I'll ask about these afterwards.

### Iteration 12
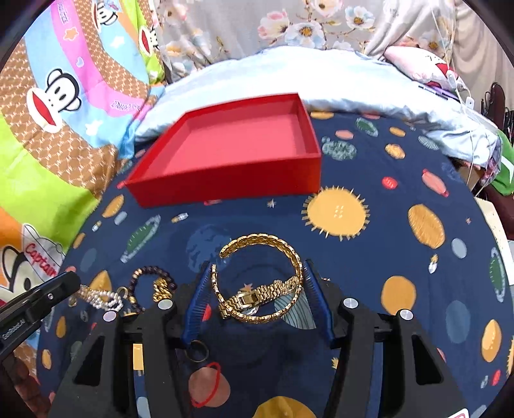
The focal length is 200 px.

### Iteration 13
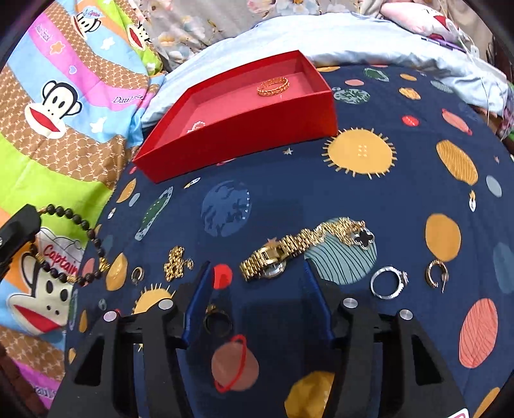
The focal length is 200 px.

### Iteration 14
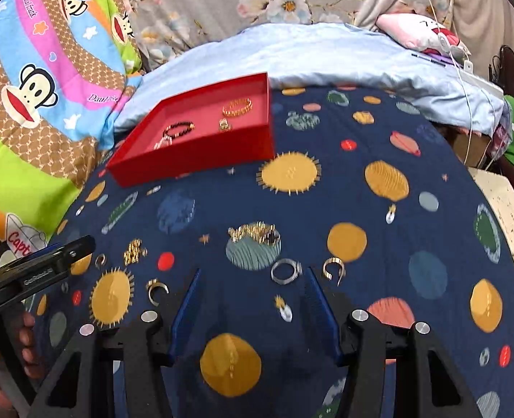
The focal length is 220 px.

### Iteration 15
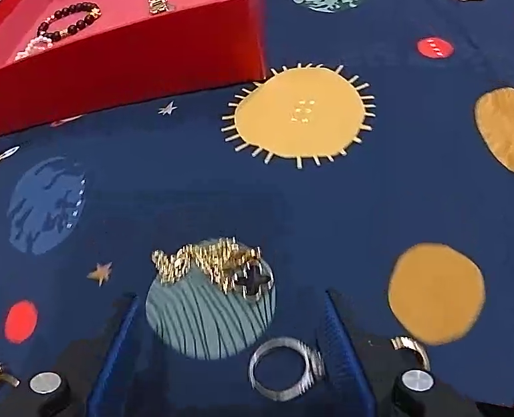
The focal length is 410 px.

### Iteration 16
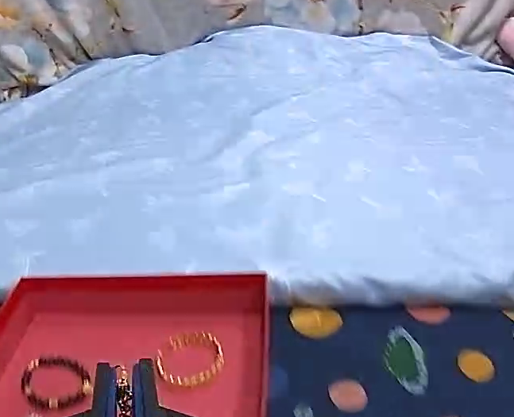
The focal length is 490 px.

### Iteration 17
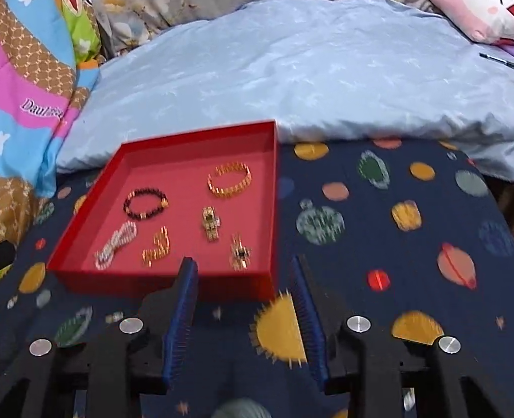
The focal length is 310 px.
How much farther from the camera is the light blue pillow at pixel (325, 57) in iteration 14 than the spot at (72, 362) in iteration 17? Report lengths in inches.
16.0 inches

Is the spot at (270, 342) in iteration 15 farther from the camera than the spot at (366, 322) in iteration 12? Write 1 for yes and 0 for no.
1

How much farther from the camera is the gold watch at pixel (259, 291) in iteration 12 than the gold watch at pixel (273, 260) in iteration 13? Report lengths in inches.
0.9 inches

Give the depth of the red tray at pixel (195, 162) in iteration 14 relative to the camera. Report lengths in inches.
approx. 10.6 inches

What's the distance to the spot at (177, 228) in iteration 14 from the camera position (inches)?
approx. 8.9 inches

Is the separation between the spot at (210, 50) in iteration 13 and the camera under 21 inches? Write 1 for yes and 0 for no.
0

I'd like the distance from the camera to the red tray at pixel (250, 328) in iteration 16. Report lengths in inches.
approx. 17.1 inches

